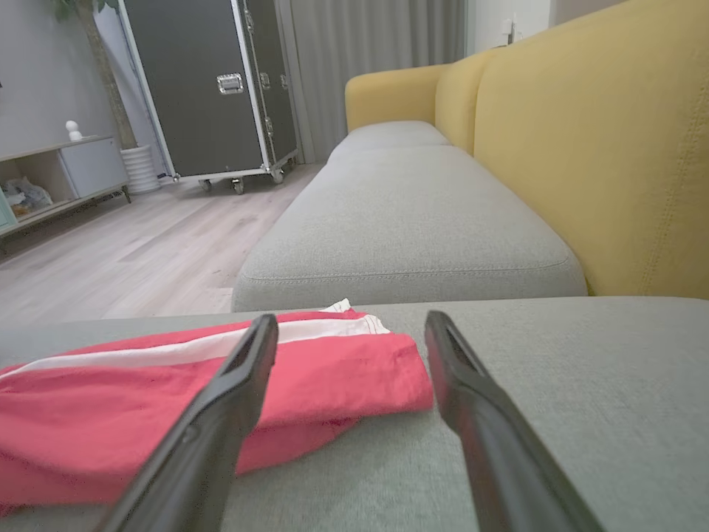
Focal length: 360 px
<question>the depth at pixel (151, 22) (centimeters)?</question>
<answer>About 219.0 cm from the camera.</answer>
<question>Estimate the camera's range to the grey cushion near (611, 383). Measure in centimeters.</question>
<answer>The depth is 25.9 cm.</answer>
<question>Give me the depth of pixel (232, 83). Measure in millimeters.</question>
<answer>2310 mm from the camera.</answer>
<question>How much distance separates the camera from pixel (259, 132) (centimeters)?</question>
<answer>That's 242.1 cm.</answer>
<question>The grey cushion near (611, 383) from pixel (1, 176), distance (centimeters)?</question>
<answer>Estimated: 298.7 cm.</answer>
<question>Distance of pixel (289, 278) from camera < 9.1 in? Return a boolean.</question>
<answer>False</answer>
